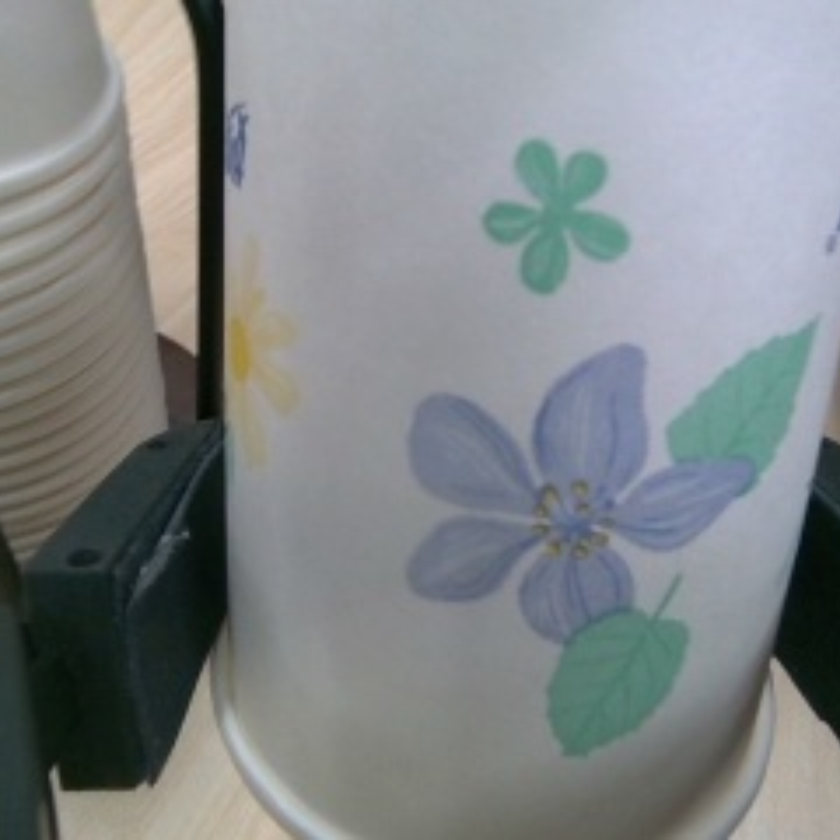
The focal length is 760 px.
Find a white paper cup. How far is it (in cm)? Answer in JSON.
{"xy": [551, 183], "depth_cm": 4.6}
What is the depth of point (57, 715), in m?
0.062
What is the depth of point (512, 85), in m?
0.044
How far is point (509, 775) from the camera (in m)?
0.059
